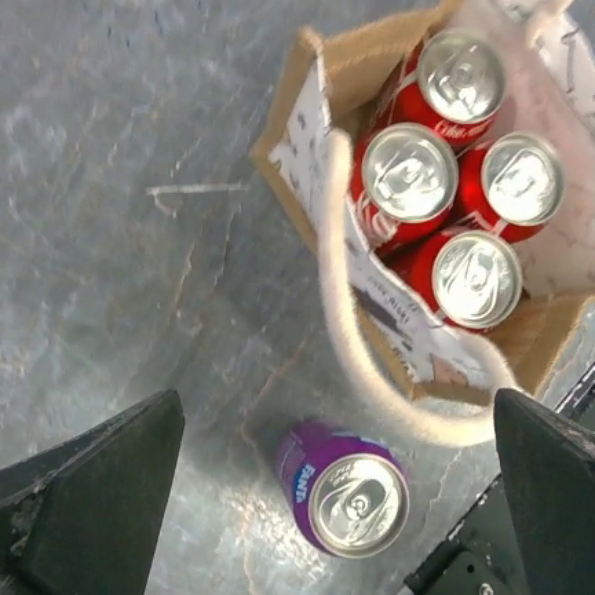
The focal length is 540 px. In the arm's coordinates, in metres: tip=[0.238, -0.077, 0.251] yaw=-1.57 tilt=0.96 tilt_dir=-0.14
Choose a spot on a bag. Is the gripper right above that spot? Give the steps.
Bag: at (543, 338)
Where the gripper would land: (275, 380)
Offset right in the picture ≈ 0.130 m
Offset up in the picture ≈ 0.023 m
Picture right, in the arm's axes = (cos(yaw), sin(yaw)) = (cos(-1.57), sin(-1.57)) = (0.001, -1.000)
Picture up, in the arm's axes = (-sin(yaw), cos(yaw)) = (1.000, 0.001)
Move = offset right · picture right + offset up · picture up = 0.130 · (0.001, -1.000) + 0.023 · (1.000, 0.001) = (0.023, -0.130) m
Target = tip + move = (0.238, -0.077) + (0.023, -0.130) = (0.261, -0.207) m
Distance to move = √(0.023² + (-0.130)²) = 0.132 m
Lined up (within 0.02 m)? 0.132 ≥ 0.02, so no
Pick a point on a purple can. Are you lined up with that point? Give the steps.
Purple can: at (354, 492)
Where the gripper would land: (275, 380)
Offset right in the picture ≈ 0.033 m
Offset up in the picture ≈ -0.055 m
Picture right, in the arm's axes = (cos(yaw), sin(yaw)) = (cos(-1.57), sin(-1.57)) = (0.001, -1.000)
Picture up, in the arm's axes = (-sin(yaw), cos(yaw)) = (1.000, 0.001)
Move = offset right · picture right + offset up · picture up = 0.033 · (0.001, -1.000) + (-0.055) · (1.000, 0.001) = (-0.055, -0.033) m
Target = tip + move = (0.238, -0.077) + (-0.055, -0.033) = (0.183, -0.110) m
Distance to move = √((-0.055)² + (-0.033)²) = 0.064 m
Lined up (within 0.02 m)? 0.064 ≥ 0.02, so no
